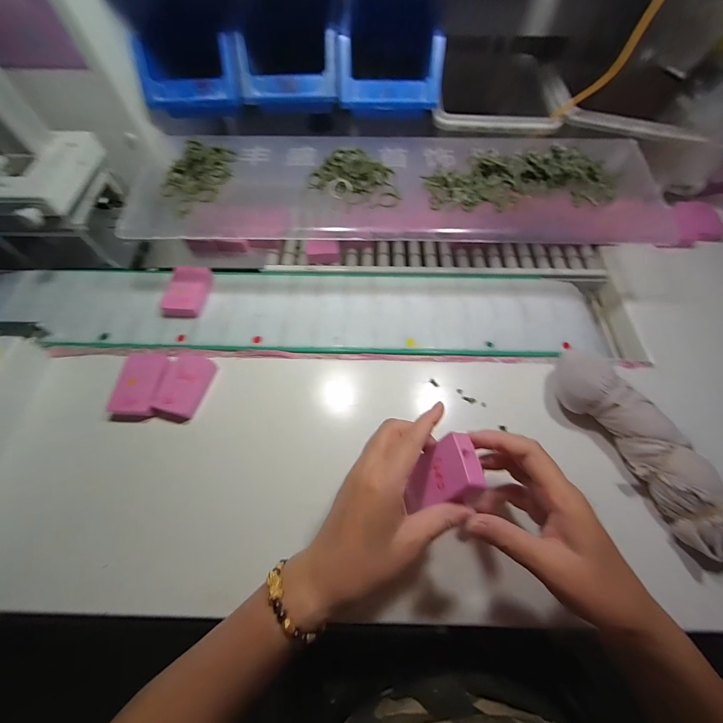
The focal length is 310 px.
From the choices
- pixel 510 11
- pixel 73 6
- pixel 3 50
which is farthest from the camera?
pixel 510 11

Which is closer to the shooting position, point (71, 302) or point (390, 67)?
point (71, 302)

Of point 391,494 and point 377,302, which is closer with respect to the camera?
point 391,494

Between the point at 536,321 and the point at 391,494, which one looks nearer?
the point at 391,494

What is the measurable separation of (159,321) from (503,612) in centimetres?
48.0

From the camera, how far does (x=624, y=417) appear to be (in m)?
0.295

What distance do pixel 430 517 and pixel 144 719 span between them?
22.9 cm

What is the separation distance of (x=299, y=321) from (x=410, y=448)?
0.233 m

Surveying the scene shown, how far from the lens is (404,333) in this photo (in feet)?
1.254

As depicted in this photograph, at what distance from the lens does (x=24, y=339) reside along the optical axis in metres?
0.349

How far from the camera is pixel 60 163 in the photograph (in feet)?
1.175

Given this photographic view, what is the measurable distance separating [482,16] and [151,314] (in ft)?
2.002

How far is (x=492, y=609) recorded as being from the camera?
0.268 m

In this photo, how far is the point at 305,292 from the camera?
16.04 inches

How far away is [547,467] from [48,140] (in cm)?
64.2

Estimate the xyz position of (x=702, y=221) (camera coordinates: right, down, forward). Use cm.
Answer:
(50.5, -20.7, 45.3)

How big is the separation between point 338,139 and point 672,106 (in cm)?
47.2

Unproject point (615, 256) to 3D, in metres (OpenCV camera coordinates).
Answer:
(0.371, -0.153, 0.446)

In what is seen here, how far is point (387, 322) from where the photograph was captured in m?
0.390

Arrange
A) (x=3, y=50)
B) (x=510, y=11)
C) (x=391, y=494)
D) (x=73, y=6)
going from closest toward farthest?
(x=391, y=494), (x=73, y=6), (x=3, y=50), (x=510, y=11)

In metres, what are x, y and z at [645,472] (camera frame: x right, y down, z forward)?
(0.268, 0.105, 0.289)

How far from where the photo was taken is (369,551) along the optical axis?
0.200 meters

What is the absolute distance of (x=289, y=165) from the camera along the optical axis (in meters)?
0.379
